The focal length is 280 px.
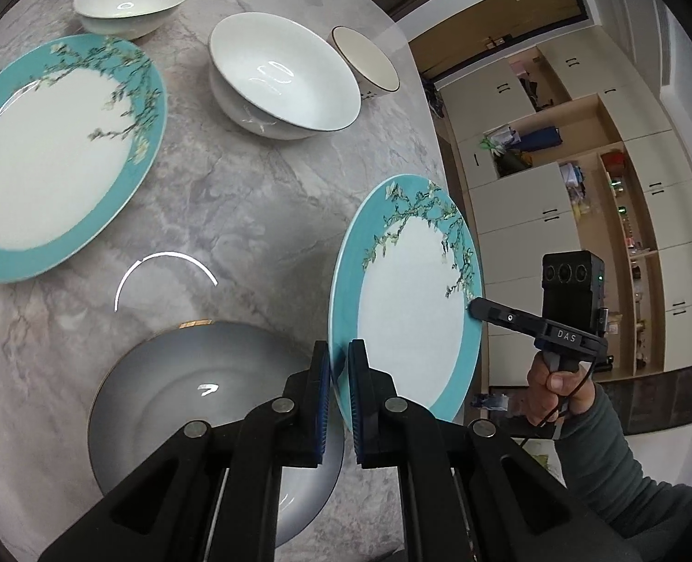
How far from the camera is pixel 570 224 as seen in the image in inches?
79.16

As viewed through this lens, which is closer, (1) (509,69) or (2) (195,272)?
(2) (195,272)

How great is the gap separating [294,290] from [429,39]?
333.1 cm

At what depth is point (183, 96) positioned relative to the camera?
153 millimetres

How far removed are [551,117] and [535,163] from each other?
653 mm

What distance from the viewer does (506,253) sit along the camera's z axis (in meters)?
2.486

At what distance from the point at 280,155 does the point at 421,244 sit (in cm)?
13.0

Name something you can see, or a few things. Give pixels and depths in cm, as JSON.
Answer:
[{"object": "grey bowl", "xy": [173, 396], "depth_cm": 13.0}, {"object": "marble table", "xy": [237, 202], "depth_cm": 17.9}, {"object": "white bowl", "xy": [284, 73], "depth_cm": 21.3}]

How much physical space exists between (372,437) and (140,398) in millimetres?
133

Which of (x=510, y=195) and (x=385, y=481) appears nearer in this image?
(x=385, y=481)

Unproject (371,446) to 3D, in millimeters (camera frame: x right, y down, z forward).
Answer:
(7, 43, 66)

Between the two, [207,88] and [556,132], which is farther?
[556,132]

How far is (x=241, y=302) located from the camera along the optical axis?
0.176m

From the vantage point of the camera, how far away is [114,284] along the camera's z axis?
119mm

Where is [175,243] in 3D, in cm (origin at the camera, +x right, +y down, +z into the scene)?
(-10.2, -2.2, 14.8)

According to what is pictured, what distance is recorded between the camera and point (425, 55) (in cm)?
237.5

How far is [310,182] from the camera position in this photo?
0.226 metres

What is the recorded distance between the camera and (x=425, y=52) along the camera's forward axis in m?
2.322
